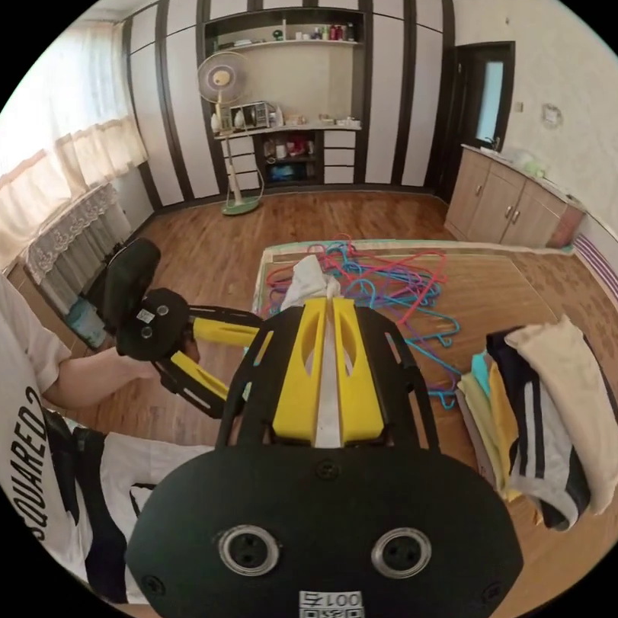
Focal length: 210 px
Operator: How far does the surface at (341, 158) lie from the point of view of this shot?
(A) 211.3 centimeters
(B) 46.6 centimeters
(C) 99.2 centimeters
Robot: A
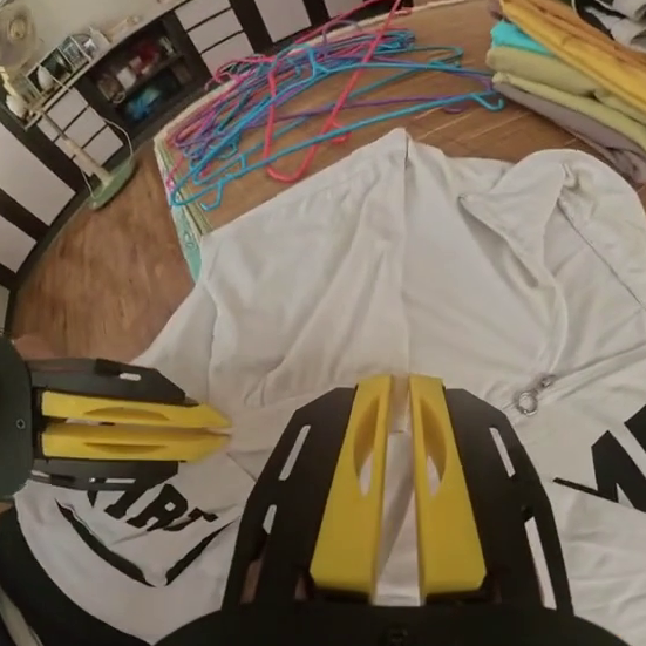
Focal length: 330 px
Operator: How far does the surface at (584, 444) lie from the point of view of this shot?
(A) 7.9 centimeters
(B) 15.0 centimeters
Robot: B
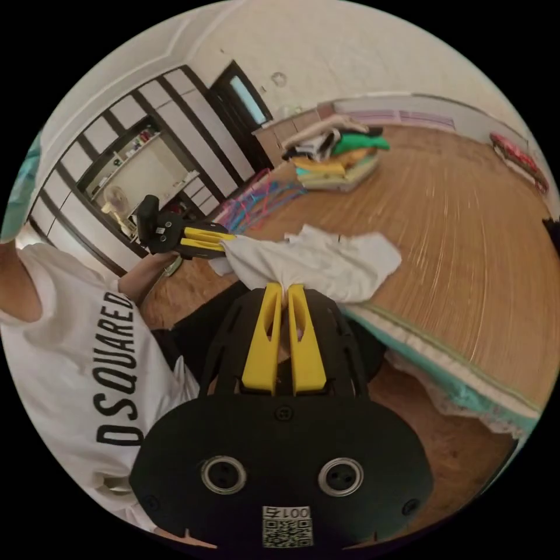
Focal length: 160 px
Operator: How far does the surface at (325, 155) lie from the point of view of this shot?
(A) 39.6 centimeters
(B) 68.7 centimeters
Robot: A
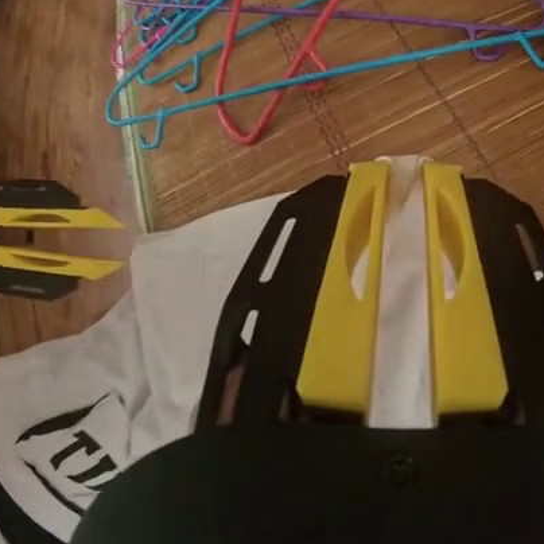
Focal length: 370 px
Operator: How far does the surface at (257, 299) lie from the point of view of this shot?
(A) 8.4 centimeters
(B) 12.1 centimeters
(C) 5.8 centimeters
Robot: A
